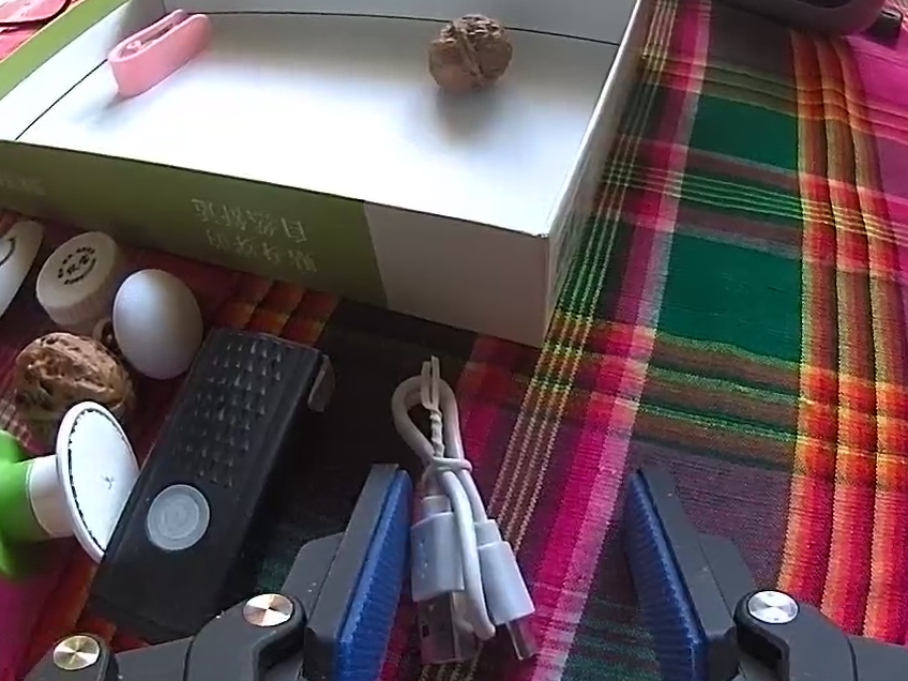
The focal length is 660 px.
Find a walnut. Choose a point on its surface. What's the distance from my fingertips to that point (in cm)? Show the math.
Where the fingertips would meet: pixel (517, 499), depth ~ 12.9 cm
Walnut: pixel (471, 51), depth ~ 19.5 cm
Forward = object depth - fingertip depth = 19.5 - 12.9 = 6.6 cm
Right of the fingertips ~ -1.4 cm
Down from the fingertips ~ -12.0 cm
Distance = sqrt(forward**2 + right**2 + down**2) = sqrt(6.6**2 + (-1.4)**2 + (-12.0)**2) = 13.8 cm
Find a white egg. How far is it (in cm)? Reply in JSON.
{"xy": [155, 317], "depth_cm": 13.1}
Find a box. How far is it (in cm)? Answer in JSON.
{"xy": [304, 152], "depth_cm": 19.5}
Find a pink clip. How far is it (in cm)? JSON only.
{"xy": [155, 51], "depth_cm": 22.1}
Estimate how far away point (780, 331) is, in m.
0.152
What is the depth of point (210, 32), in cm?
25.5
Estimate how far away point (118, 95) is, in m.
0.227
